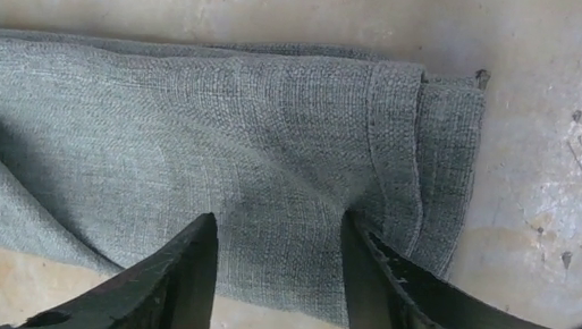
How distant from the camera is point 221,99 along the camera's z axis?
0.128 meters

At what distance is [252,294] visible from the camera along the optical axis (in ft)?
0.535

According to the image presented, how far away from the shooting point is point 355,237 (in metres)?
0.130

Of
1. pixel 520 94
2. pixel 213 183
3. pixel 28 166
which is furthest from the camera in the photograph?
pixel 28 166

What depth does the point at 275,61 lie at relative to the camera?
4.88 inches

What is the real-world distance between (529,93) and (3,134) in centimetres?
17.0

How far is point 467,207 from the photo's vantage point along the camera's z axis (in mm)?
131

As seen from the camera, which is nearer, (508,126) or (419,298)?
(419,298)

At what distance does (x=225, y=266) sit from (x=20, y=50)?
93 mm

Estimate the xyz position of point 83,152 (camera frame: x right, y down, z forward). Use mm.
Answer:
(-70, -4, 165)

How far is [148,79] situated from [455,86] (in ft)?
0.268

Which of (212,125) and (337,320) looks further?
(337,320)

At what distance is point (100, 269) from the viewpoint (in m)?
0.175

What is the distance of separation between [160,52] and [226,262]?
7.0 cm

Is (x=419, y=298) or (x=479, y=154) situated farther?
(x=479, y=154)

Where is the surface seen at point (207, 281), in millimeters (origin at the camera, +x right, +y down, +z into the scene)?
(-23, 32, 133)

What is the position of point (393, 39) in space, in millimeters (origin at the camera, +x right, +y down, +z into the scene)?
(29, -35, 137)

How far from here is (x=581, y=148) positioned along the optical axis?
0.129m

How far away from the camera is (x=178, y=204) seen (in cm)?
16.0

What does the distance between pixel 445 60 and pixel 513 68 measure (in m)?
0.018

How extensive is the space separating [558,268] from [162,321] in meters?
0.112

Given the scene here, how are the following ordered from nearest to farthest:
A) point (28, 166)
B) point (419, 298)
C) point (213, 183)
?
point (419, 298) → point (213, 183) → point (28, 166)

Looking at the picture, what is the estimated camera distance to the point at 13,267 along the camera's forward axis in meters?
0.217
